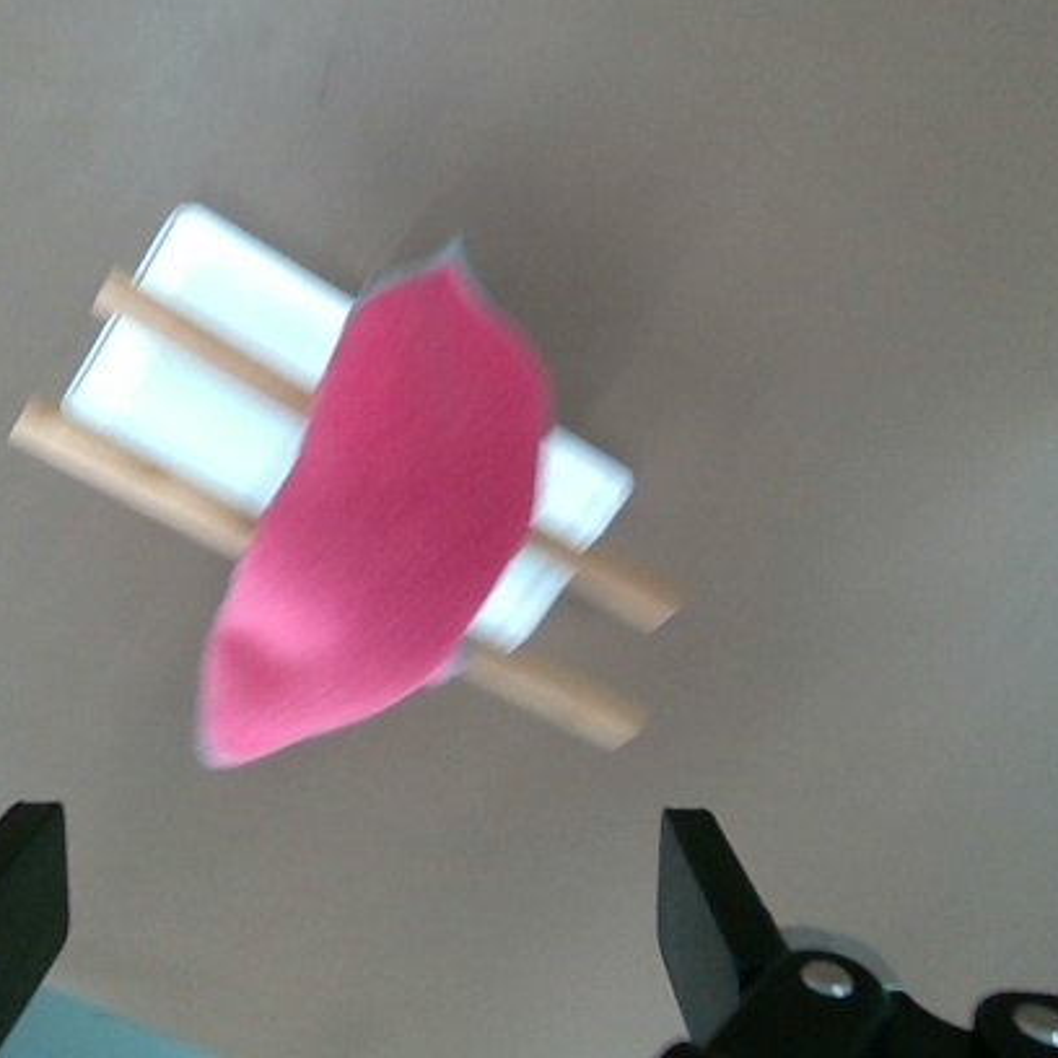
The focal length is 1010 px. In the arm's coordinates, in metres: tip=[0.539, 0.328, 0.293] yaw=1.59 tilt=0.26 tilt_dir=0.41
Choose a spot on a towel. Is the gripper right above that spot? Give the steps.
Towel: at (387, 538)
Spot straight below the gripper: (347, 492)
Gap right in the image ≈ 0.012 m
Gap up in the image ≈ -0.013 m
Image right, in the arm's axes = (cos(yaw), sin(yaw)) = (cos(1.59), sin(1.59)) = (-0.019, 1.000)
Image up, in the arm's axes = (-sin(yaw), cos(yaw)) = (-1.000, -0.019)
Move = gap right × image right + gap up × image up = 0.012 × (-0.019, 1.000) + (-0.013) × (-1.000, -0.019) = (0.013, 0.012) m
Goal = tip + move = (0.539, 0.328) + (0.013, 0.012) = (0.552, 0.340) m
Distance to move = √(0.013² + 0.012²) = 0.018 m
Lined up (within 0.02 m)? 0.018 < 0.02, so yes
